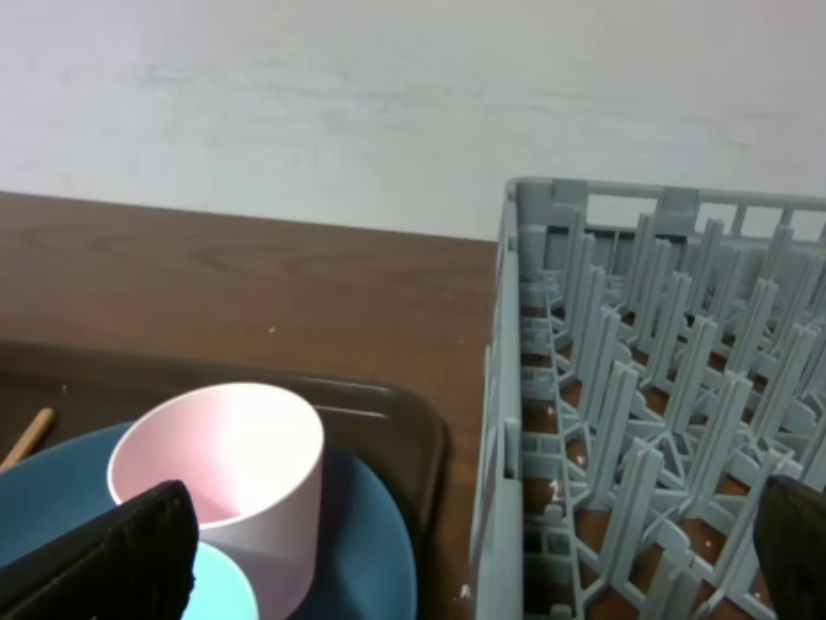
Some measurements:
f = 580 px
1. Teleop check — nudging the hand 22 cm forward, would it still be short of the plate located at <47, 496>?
No
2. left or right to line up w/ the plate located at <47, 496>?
Left
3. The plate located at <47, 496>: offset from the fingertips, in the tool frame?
Left: 18.3 cm; down: 10.5 cm; forward: 12.2 cm
